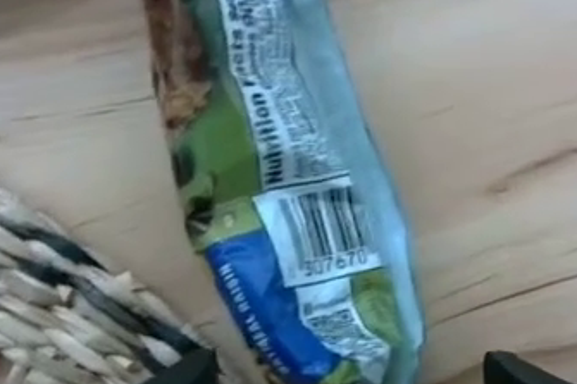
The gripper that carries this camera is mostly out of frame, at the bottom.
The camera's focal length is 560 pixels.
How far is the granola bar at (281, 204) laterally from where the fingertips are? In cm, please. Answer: 1.3 to the left
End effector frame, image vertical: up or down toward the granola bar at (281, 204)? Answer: up
